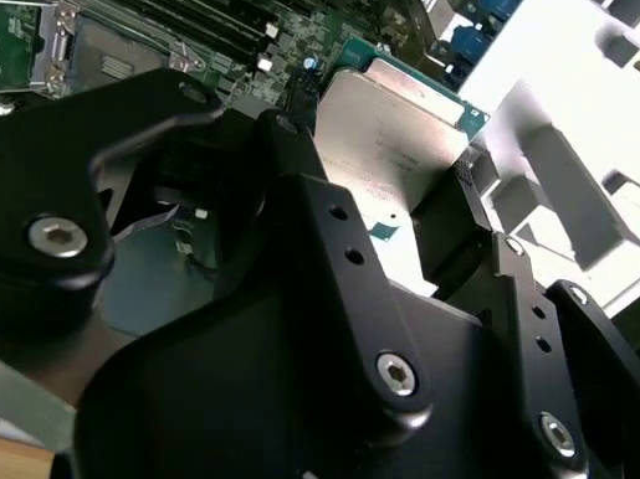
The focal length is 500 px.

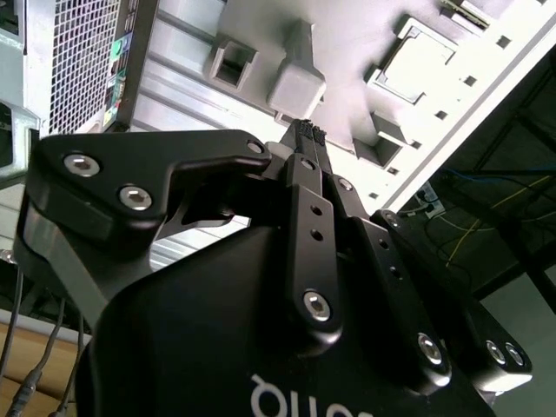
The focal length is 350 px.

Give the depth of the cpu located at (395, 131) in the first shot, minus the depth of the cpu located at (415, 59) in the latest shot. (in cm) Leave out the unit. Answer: -16.6
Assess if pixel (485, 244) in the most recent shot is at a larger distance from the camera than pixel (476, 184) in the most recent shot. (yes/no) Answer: yes
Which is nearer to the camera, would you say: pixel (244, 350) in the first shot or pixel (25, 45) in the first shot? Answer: pixel (244, 350) in the first shot
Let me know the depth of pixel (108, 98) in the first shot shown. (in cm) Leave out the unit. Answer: 9.2
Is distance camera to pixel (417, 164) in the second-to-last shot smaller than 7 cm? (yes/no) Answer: no
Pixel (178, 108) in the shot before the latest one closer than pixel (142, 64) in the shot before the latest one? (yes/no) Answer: yes
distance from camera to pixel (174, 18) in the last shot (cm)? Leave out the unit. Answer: 31.1
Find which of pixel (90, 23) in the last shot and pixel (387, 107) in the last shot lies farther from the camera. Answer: pixel (387, 107) in the last shot
